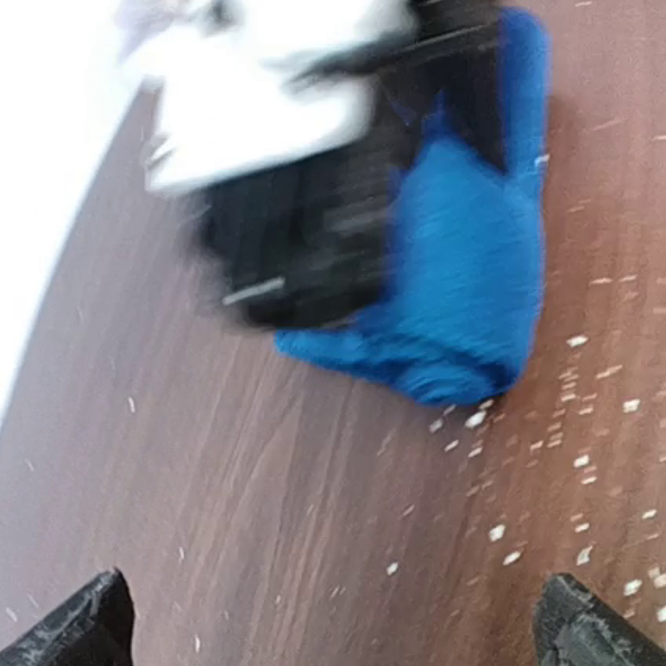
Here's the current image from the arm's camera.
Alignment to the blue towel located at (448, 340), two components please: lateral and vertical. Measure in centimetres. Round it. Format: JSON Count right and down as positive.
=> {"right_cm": 3, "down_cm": -3}
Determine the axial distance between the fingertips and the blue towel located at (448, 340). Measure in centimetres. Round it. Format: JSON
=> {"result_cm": 7}
